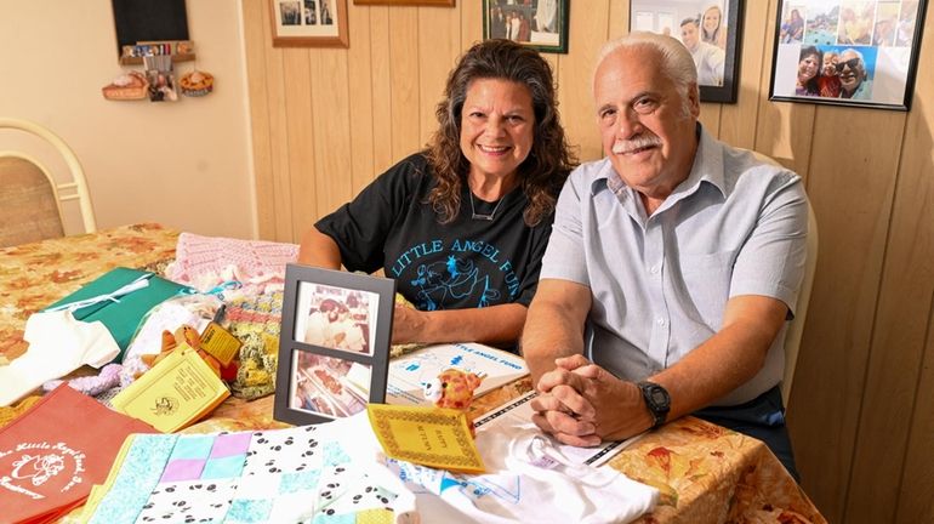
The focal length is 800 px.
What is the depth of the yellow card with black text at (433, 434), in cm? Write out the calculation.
Opposite edges: (367, 406), (485, 470)
Physical size ≈ 17.0 cm
Size in pixels = √((485 - 367)² + (470 - 406)²) = 134 px
Depth = focal length · physical size / size in pixels = 800 · 17.0 / 134 = 101.5 cm
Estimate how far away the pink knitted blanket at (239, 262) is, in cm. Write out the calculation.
Opposite edges: (175, 247), (295, 260)
Physical size ≈ 30.4 cm
Size in pixels = √((295 - 175)² + (260 - 247)²) = 121 px
Depth = focal length · physical size / size in pixels = 800 · 30.4 / 121 = 201.0 cm
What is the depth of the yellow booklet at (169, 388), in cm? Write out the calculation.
Opposite edges: (119, 413), (197, 351)
Physical size ≈ 14.9 cm
Size in pixels = √((197 - 119)² + (413 - 351)²) = 100 px
Depth = focal length · physical size / size in pixels = 800 · 14.9 / 100 = 119.2 cm
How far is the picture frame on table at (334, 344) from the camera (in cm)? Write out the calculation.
Opposite edges: (308, 266), (308, 425)
Physical size ≈ 22.3 cm
Size in pixels = 425 - 266 = 159 px
Depth = focal length · physical size / size in pixels = 800 · 22.3 / 159 = 112.2 cm
